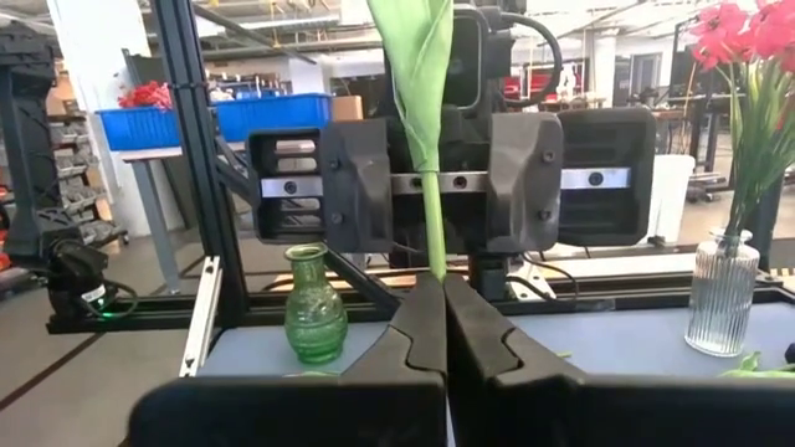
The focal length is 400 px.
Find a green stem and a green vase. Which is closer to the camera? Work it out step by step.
Green stem: pixel (431, 198), depth ≈ 11.8 cm
Green vase: pixel (316, 317), depth ≈ 45.0 cm
Depths: 11.8 < 45.0
Answer: green stem
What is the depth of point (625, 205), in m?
0.182
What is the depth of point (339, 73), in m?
4.643
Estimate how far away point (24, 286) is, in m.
2.891
